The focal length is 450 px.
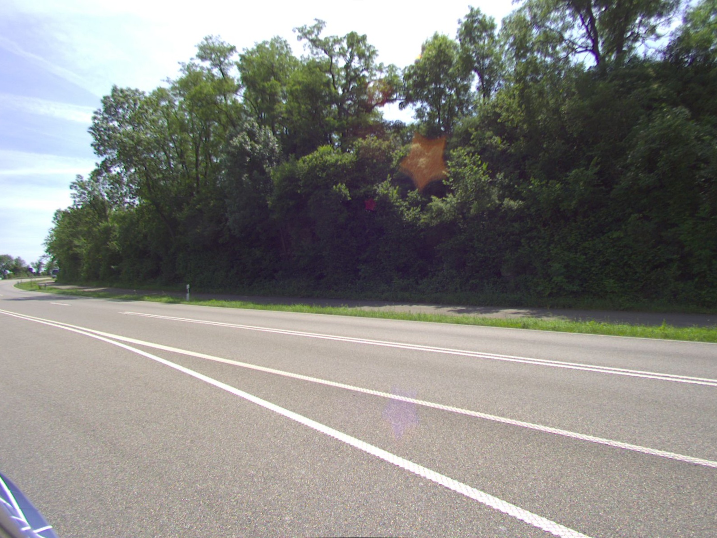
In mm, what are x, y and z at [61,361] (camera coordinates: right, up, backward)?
(-5323, -1606, -8050)

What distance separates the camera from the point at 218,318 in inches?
622

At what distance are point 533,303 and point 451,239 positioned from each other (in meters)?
7.34

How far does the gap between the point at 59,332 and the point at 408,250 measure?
53.5 feet

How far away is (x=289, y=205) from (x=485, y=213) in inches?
443

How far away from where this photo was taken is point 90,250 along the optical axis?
2599 inches

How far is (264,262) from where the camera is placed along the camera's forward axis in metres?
33.8

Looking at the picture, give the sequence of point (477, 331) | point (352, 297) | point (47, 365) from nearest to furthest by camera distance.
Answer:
point (47, 365), point (477, 331), point (352, 297)

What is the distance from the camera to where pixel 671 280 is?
15.9 metres

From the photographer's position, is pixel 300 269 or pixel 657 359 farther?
pixel 300 269

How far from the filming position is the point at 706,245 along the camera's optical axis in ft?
50.9

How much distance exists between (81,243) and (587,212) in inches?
3081

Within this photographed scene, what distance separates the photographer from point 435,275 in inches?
925

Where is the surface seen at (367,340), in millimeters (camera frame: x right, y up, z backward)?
(195, -1520, -9746)

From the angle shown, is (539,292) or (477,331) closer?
(477,331)

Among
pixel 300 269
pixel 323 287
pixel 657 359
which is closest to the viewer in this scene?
pixel 657 359

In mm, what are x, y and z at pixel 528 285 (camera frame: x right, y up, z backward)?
(7364, -698, -19388)

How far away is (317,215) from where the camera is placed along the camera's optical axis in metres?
28.6

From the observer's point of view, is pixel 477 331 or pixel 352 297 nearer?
pixel 477 331

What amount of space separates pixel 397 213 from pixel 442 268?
12.5ft

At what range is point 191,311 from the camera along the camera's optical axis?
19.3 m

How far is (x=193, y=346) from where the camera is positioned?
9628 mm

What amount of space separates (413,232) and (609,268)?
31.6 ft
